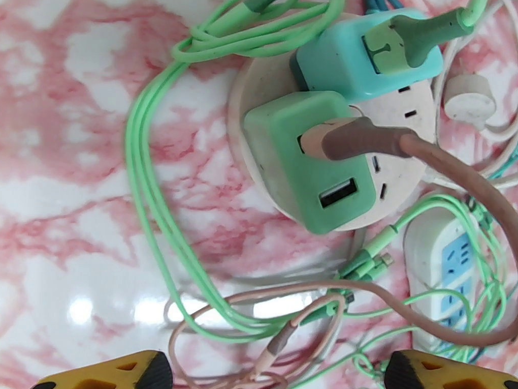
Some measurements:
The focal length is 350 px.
So in this frame, is the green plug near (400, 44) off to the right or the left of the gripper?
right
is the robot hand on the right or left of the green charger near (323, 194) in this shot?
left
is the green charger near (323, 194) down or up from the green plug near (400, 44) in the frame
down
